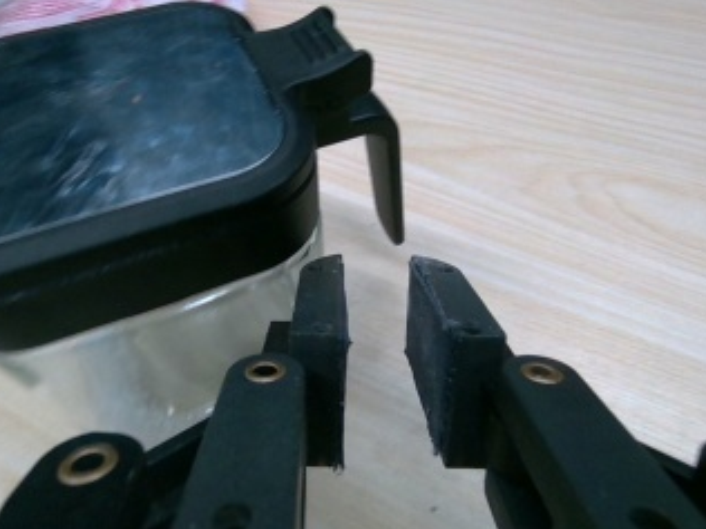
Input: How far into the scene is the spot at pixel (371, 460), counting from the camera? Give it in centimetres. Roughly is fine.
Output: 13 centimetres
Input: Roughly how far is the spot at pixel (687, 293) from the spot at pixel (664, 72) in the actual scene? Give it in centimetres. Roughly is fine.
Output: 15 centimetres
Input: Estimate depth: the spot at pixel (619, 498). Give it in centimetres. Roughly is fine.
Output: 5 centimetres
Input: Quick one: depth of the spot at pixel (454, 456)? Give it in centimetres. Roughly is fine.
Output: 8 centimetres
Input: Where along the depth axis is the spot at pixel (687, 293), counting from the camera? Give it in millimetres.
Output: 169 millimetres
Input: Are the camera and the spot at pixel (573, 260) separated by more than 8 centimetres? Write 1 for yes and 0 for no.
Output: 1
